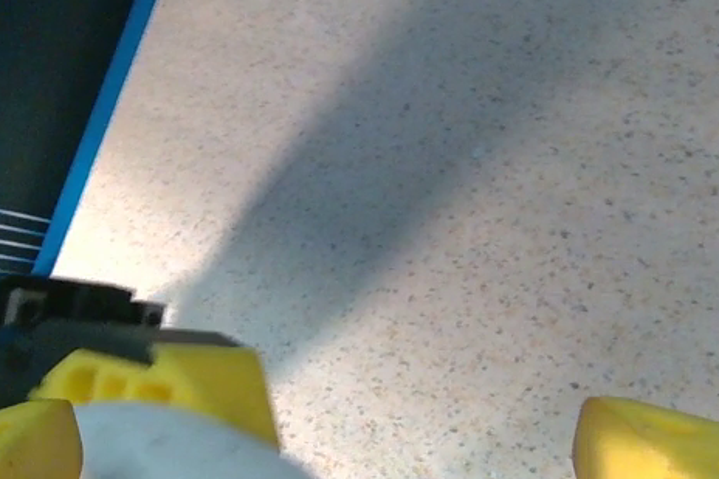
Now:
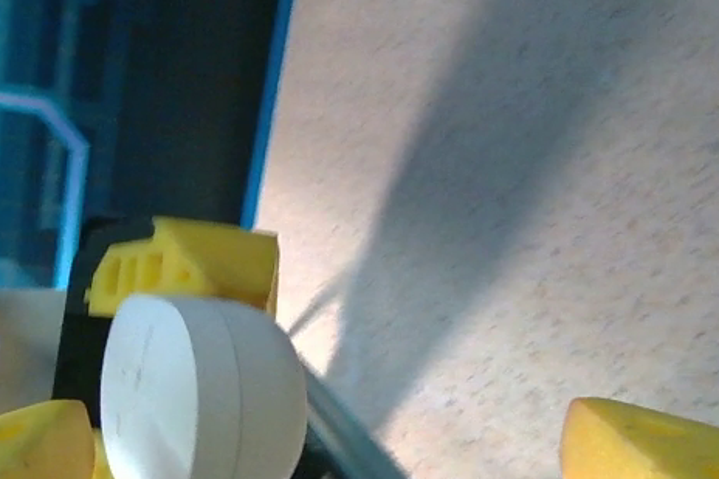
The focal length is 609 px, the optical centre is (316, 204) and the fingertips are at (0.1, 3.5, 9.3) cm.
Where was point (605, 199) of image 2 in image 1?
[462, 260]
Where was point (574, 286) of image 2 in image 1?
[423, 331]
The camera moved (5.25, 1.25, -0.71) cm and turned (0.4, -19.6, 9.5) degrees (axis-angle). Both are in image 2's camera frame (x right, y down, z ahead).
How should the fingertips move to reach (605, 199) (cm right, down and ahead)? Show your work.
Same point in image 1: (462, 260)
Lens distortion: small
Corrected for the turn = (462, 260) rotated by (-0.4, 19.6, -9.5) degrees = (721, 226)
Shift in x = 721 - 605 = 116 px
Pixels from centre = 721 - 316 = 405 px
Depth = (focal length * move right - pixels from centre * move ahead) / shift = (609 * 5.25 - 405 * (-0.71)) / 116 = (3197.25 - (-287.55)) / 116 = 3484.8 / 116 = 30.0 cm
Right of the camera = (x - centre x) * depth / focal length = (605 - 316) * 30.0 / 609 = 14.2 cm
Down from the camera = (y - centre y) * depth / focal length = (199 - 204) * 30.0 / 609 = -0.2 cm
From the fingertips = (right, down, depth) - fingertips = (14.2, -0.2, 30.0) - (0.1, 3.5, 9.3) = (14.1, -3.7, 20.7) cm
Between the fingers? no
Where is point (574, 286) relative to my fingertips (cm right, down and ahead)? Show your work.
Same point in image 1: (423, 331)
Lens distortion: small
Corrected for the turn = (423, 331) rotated by (-0.4, 19.6, -9.5) degrees = (685, 312)
Shift in x = 685 - 574 = 111 px
Pixels from centre = 685 - 316 = 369 px
Depth = (focal length * move right - pixels from centre * move ahead) / shift = (609 * 5.25 - 369 * (-0.71)) / 111 = (3197.25 - (-261.99)) / 111 = 3459.24 / 111 = 31.2 cm
Right of the camera = (x - centre x) * depth / focal length = (574 - 316) * 31.2 / 609 = 13.2 cm
Down from the camera = (y - centre y) * depth / focal length = (286 - 204) * 31.2 / 609 = 4.2 cm
From the fingertips = (right, down, depth) - fingertips = (13.2, 4.2, 31.2) - (0.1, 3.5, 9.3) = (13.1, 0.7, 21.9) cm
Between the fingers? no
